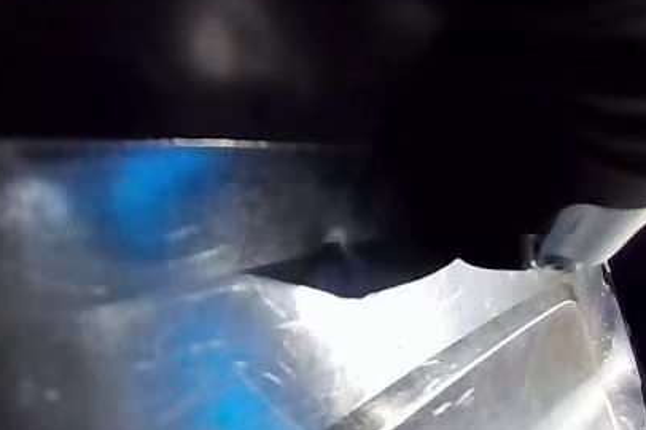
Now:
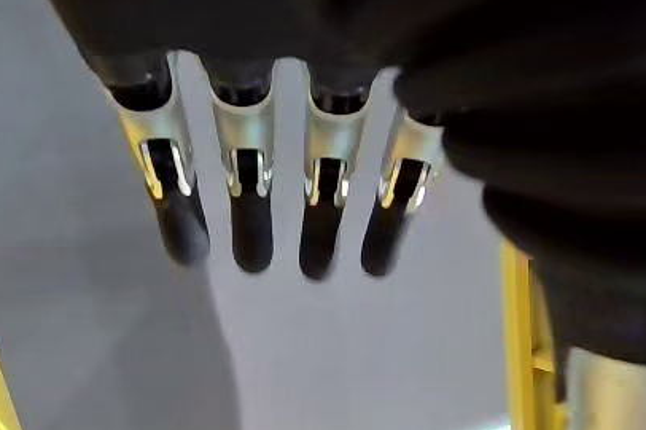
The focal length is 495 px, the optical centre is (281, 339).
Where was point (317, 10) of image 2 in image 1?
on the gripper
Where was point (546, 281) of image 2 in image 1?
on the gripper
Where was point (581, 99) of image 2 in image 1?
on the gripper
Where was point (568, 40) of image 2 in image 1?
on the gripper
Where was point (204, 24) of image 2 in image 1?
on the gripper
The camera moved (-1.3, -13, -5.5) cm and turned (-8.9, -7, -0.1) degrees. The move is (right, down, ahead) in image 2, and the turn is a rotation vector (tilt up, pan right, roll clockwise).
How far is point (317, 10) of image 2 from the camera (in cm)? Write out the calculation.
In image 1: it moves with the camera, so can't triangulate
Depth by eye ≈ 6.3 cm
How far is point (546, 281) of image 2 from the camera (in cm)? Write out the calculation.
In image 1: it moves with the camera, so can't triangulate
Depth by eye ≈ 7.5 cm
